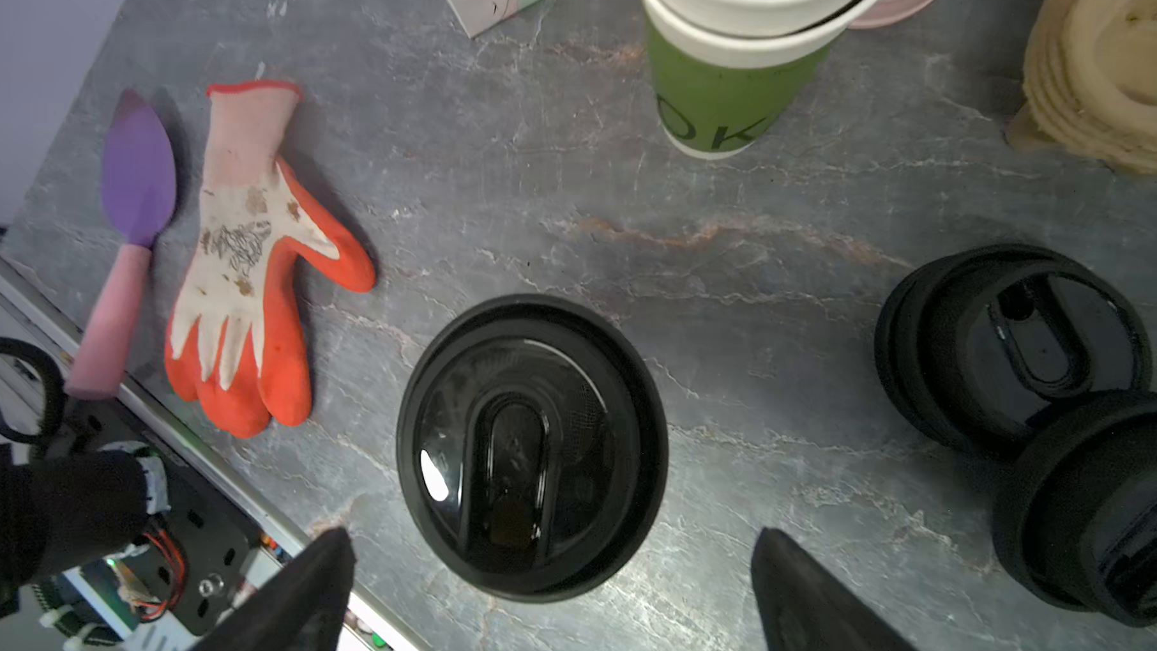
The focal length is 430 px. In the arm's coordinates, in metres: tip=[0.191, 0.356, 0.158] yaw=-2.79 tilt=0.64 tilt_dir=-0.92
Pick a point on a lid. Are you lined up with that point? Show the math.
Lid: pixel (533, 430)
Spot straight below the gripper: (568, 522)
Error right in the picture ~ -0.008 m
Error up in the picture ~ 0.023 m
Picture right, in the arm's axes = (cos(yaw), sin(yaw)) = (cos(-2.79), sin(-2.79)) = (-0.939, -0.344)
Picture up, in the arm's axes = (-sin(yaw), cos(yaw)) = (0.344, -0.939)
Move = error right * picture right + error up * picture up = -0.008 * (-0.939, -0.344) + 0.023 * (0.344, -0.939) = (0.015, -0.019) m
New position = tip + move = (0.191, 0.356) + (0.015, -0.019) = (0.206, 0.337) m
Distance to move = sqrt(0.015**2 + (-0.019)**2) = 0.024 m
Lined up (within 0.02 m)? 0.024 >= 0.02, so no
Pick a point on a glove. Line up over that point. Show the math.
Glove: pixel (235, 342)
Spot straight below the gripper: (568, 522)
Error right in the picture ~ -0.231 m
Error up in the picture ~ 0.057 m
Picture right, in the arm's axes = (cos(yaw), sin(yaw)) = (cos(-2.79), sin(-2.79)) = (-0.939, -0.344)
Picture up, in the arm's axes = (-sin(yaw), cos(yaw)) = (0.344, -0.939)
Move = error right * picture right + error up * picture up = -0.231 * (-0.939, -0.344) + 0.057 * (0.344, -0.939) = (0.237, 0.026) m
New position = tip + move = (0.191, 0.356) + (0.237, 0.026) = (0.428, 0.382) m
Distance to move = sqrt(0.237**2 + 0.026**2) = 0.238 m
Lined up before moving (within 0.02 m)? 0.238 >= 0.02, so no
